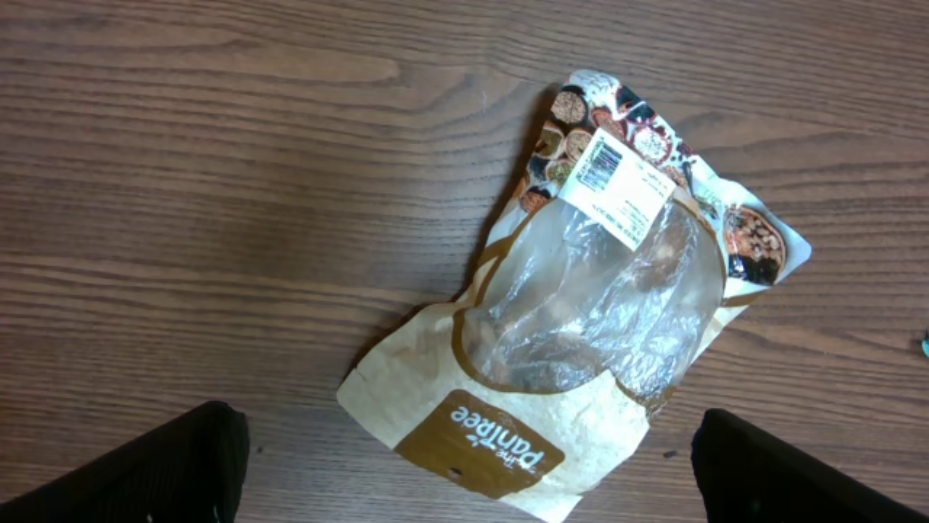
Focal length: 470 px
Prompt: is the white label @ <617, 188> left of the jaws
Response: Nope.

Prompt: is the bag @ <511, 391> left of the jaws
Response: Nope.

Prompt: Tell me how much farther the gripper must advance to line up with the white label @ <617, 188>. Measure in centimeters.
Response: About 13.9 cm.

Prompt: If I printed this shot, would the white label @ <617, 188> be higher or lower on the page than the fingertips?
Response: Higher.

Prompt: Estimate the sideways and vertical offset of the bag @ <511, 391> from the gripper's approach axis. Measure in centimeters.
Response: Right 2.2 cm, down 7.9 cm.

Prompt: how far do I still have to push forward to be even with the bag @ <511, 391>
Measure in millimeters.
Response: About 102 mm.

